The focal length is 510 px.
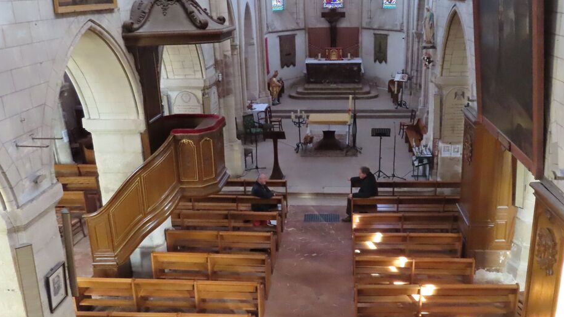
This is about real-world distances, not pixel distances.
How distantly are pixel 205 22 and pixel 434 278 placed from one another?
17.3 feet

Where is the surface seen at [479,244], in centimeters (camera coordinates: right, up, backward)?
(315, -138, -790)

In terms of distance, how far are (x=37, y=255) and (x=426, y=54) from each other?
10.2m

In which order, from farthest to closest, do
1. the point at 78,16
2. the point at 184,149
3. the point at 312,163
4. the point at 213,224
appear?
the point at 312,163 > the point at 213,224 > the point at 184,149 > the point at 78,16

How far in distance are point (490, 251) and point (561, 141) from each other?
4011 mm

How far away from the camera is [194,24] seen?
7344 millimetres

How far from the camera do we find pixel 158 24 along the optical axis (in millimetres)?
7437

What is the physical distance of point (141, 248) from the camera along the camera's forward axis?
863cm

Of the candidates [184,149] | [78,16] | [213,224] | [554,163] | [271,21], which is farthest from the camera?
[271,21]

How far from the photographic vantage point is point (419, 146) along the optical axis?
42.4 ft

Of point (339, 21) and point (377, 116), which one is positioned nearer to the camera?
point (377, 116)

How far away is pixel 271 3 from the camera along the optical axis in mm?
22500

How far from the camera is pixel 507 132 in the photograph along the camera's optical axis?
5.55m

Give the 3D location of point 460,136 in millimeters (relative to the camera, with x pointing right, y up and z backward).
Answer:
(4090, 506, -11400)

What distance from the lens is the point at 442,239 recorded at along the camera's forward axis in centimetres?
801

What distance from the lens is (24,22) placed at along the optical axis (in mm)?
5137

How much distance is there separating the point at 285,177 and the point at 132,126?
571cm

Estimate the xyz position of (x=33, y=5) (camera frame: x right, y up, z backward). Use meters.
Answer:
(-2.47, 1.53, -5.28)

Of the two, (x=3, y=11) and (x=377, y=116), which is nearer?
(x=3, y=11)

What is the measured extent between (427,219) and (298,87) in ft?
47.3

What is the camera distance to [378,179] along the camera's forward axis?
1239 cm

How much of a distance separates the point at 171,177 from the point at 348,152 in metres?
7.95

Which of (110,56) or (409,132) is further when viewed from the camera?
(409,132)
